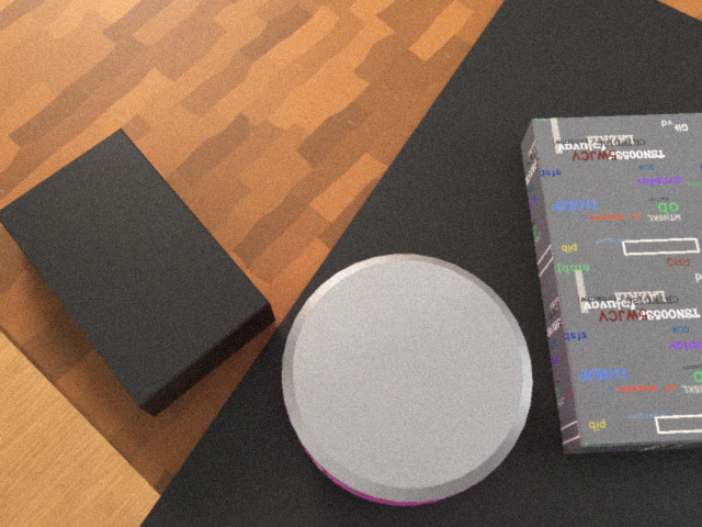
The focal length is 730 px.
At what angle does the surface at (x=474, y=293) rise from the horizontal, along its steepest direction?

1 deg.

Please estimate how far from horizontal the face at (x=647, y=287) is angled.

0 deg.

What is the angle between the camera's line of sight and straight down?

21 deg.

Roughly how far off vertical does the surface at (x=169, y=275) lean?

90 deg.

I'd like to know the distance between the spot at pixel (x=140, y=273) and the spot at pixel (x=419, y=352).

0.11 metres.

